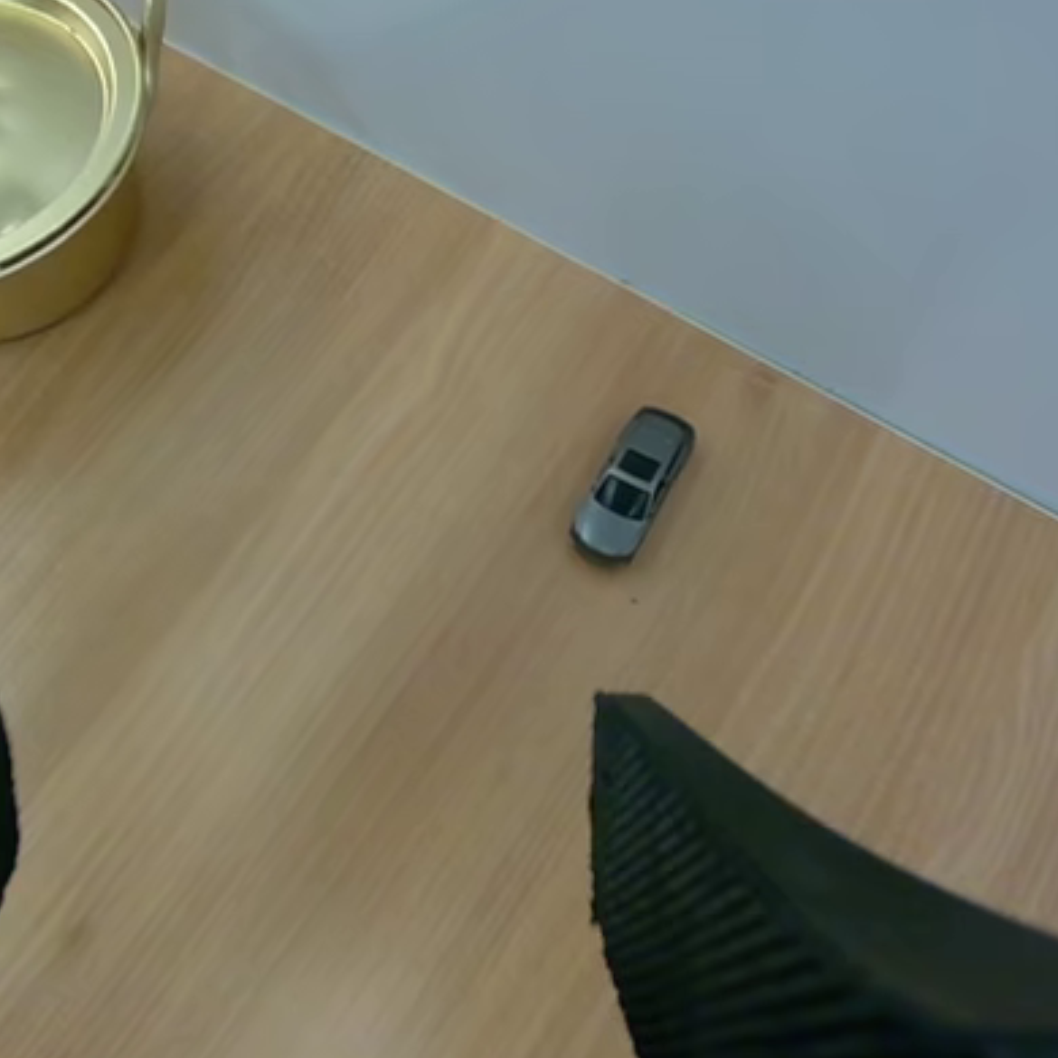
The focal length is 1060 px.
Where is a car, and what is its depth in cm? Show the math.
Location: (630, 481)
Endpoints: (594, 556), (670, 412)
Apparent span = sqrt((670 - 594)^2 + (556 - 412)^2) = 163 px
Physical span: about 6.4 cm
Distance = focal length * physical span / apparent span = 1060 * 6.4 / 163 = 41.6 cm
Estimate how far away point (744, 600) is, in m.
0.398
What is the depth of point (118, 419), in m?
0.437
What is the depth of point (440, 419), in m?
0.433
